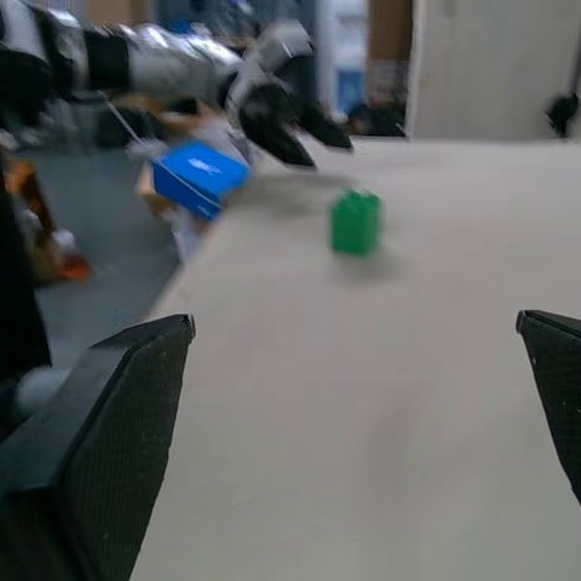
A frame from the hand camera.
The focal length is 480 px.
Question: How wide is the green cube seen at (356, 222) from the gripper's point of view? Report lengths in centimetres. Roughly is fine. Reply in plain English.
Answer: To grasp the green cube seen at (356, 222), the gripper must open about 4 centimetres.

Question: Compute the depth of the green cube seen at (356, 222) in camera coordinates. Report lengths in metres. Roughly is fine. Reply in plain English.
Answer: Along the camera's viewing axis, the green cube seen at (356, 222) is 0.35 metres out.

